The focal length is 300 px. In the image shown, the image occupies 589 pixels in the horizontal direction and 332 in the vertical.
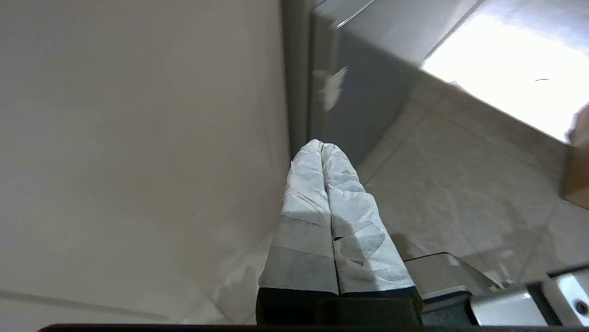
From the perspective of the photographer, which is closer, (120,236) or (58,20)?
(58,20)

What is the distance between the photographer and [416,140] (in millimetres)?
1248

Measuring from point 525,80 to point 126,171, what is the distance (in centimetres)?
168.8

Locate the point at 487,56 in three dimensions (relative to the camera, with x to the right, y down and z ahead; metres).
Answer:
(0.933, -0.552, 1.441)

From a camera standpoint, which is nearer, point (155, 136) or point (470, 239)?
point (155, 136)

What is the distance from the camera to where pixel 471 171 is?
46.68 inches

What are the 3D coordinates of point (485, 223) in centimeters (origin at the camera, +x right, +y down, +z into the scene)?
(70.2, 19.6, 109.9)

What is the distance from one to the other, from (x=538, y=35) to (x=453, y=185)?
3.352ft

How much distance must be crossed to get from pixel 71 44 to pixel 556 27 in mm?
2088

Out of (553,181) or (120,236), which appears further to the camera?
(553,181)

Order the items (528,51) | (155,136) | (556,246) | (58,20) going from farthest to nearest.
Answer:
(528,51)
(556,246)
(155,136)
(58,20)

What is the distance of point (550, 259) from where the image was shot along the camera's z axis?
3.416ft

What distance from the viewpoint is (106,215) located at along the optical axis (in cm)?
39.0

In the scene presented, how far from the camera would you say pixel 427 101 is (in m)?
1.33

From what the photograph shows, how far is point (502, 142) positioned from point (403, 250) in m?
0.65

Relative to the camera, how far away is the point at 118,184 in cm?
37.2

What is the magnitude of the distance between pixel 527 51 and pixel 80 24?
1854 millimetres

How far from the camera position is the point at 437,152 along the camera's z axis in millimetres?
1224

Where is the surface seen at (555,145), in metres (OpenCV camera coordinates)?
(1.074, -0.104, 1.224)

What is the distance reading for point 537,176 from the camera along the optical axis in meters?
1.17

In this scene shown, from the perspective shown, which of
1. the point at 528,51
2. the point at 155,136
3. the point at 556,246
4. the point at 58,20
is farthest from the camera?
the point at 528,51

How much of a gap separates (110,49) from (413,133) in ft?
3.93

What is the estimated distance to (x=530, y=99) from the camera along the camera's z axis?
1335mm
